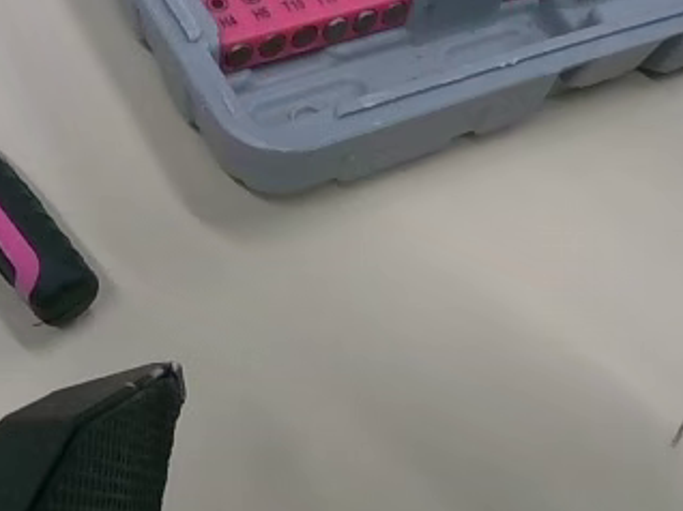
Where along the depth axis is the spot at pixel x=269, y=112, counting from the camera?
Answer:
~189 mm
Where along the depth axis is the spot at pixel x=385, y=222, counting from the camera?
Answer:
~181 mm
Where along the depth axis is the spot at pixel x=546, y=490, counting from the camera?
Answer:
~152 mm
